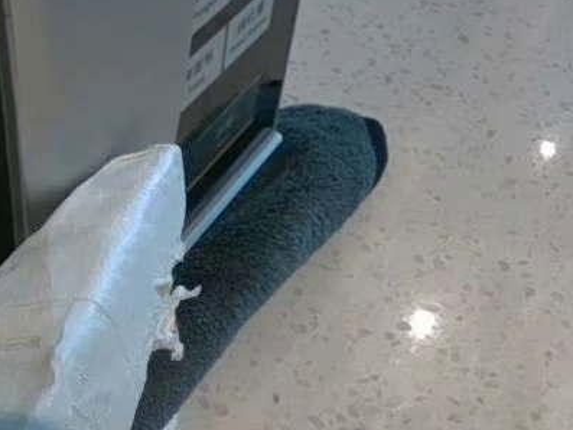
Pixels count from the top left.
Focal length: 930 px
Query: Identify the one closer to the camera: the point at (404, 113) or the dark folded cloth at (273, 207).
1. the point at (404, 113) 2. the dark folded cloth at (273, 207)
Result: 2.
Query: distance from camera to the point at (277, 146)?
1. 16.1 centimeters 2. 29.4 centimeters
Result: 2.
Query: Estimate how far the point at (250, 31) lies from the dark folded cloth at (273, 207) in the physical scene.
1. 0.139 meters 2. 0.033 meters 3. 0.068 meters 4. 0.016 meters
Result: 3.
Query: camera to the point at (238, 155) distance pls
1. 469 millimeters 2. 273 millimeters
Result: 2.
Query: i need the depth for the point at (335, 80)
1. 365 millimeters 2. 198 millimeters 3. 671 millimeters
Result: 1.
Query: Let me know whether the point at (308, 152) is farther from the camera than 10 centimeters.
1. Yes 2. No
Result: 1.
